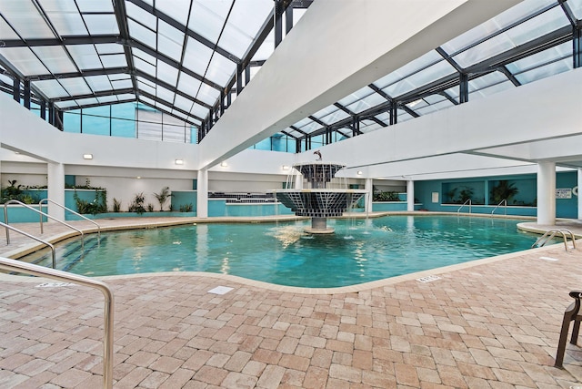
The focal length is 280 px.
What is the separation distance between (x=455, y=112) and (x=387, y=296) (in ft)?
23.9

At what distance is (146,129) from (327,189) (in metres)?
11.4

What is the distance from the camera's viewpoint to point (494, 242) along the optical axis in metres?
8.72

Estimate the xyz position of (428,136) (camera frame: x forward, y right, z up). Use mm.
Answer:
(9172, 4595, 1941)

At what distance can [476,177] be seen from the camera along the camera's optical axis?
18516 mm

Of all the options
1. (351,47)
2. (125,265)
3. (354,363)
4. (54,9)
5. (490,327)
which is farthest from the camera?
(54,9)

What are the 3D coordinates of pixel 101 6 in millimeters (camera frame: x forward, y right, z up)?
(7527, -5189, 5127)

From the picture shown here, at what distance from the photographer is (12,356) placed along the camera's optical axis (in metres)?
2.18

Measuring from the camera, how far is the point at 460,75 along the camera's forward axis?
883 centimetres

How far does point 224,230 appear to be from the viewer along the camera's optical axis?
11133 millimetres

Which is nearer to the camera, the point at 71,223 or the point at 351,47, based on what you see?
the point at 351,47

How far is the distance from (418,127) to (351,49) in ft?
23.2

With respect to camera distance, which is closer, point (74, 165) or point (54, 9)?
point (54, 9)

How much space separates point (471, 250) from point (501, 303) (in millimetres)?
4710

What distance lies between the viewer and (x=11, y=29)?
7.50 m

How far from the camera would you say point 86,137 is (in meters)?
12.7

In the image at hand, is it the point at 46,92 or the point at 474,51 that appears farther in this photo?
the point at 46,92

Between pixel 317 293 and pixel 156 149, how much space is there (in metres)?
13.1

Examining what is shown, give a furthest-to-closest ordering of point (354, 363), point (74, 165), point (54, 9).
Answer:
point (74, 165)
point (54, 9)
point (354, 363)

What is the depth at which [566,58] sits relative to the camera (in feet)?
23.8

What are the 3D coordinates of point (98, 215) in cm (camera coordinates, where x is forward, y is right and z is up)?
(1327, -928, -101)

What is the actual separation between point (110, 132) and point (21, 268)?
1520cm

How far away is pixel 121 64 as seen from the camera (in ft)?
36.0
